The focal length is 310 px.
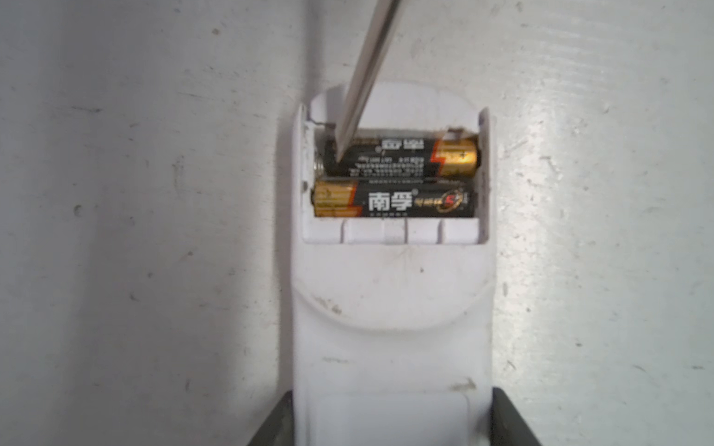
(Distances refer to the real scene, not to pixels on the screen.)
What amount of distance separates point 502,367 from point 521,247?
0.120 feet

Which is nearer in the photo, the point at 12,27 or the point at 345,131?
the point at 345,131

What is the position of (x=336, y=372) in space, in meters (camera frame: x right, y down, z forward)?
(-0.005, 0.036, 0.079)

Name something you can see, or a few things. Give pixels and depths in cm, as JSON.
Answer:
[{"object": "white remote control", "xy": [393, 311], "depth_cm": 7.9}, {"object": "table", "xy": [97, 166], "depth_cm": 10.5}]

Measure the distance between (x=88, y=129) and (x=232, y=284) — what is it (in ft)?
0.209

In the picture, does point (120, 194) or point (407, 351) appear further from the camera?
point (120, 194)

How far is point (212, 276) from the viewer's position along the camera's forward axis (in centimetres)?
10.2

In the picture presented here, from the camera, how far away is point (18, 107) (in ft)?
0.351

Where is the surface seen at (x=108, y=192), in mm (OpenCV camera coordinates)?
(-77, -9, 104)

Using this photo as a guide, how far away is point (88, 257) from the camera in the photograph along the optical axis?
10.4 centimetres

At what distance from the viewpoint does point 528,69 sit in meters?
0.097

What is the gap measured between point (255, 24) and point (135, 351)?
10.3 cm

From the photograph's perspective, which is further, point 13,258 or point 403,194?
point 13,258

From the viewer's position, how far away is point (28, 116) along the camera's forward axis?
0.107 metres

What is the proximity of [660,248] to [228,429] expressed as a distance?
0.487 feet

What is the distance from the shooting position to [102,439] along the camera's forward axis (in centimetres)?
10.2

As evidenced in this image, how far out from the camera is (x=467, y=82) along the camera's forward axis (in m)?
0.098

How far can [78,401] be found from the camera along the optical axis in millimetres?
103
